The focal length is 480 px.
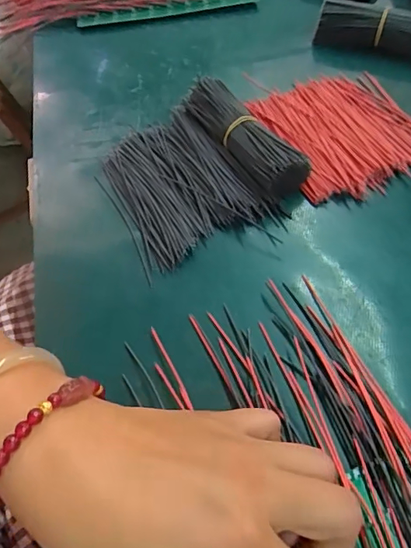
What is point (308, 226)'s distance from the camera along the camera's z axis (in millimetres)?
342

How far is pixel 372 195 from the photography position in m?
0.349

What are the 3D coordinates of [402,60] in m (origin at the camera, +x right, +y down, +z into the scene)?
(0.187, -0.203, 0.441)

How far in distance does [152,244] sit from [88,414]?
15.0 centimetres

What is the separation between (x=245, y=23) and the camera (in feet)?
1.605

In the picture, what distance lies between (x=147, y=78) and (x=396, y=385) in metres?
0.339

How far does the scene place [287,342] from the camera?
29.1 cm

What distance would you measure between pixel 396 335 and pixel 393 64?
292 mm

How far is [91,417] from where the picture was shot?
202mm

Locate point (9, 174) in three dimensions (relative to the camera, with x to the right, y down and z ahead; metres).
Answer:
(-0.571, -0.292, 1.356)

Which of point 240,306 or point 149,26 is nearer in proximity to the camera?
point 240,306

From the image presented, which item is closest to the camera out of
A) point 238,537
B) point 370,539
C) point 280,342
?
point 238,537

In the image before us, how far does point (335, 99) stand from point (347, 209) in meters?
0.110

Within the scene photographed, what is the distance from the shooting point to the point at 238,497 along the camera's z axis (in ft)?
0.602

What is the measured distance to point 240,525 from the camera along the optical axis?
177 mm

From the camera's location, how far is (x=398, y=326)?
0.961 feet

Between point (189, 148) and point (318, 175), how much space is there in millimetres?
103

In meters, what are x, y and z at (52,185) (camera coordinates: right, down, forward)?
(-0.120, -0.070, 0.366)

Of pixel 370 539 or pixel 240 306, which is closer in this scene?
pixel 370 539

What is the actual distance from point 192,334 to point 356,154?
0.189 meters

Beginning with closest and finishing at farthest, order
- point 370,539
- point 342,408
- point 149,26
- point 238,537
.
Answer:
point 238,537 → point 370,539 → point 342,408 → point 149,26

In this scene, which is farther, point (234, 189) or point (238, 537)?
point (234, 189)

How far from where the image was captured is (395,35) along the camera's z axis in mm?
424
